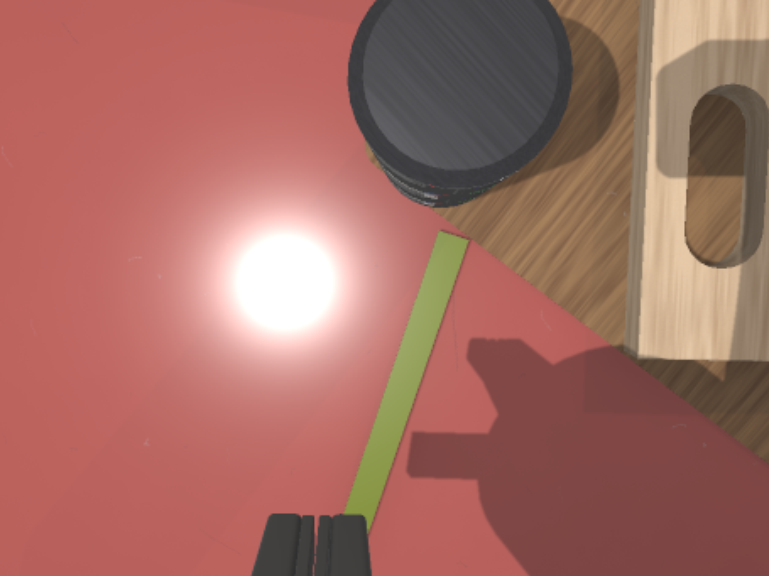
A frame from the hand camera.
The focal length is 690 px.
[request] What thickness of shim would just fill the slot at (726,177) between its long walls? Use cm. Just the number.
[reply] 3.0
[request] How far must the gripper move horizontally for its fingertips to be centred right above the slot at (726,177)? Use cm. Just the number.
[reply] 15.8
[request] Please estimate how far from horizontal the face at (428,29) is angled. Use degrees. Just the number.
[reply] 0
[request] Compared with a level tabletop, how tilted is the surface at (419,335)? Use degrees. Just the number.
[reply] 0
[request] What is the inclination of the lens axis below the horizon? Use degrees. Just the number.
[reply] 85
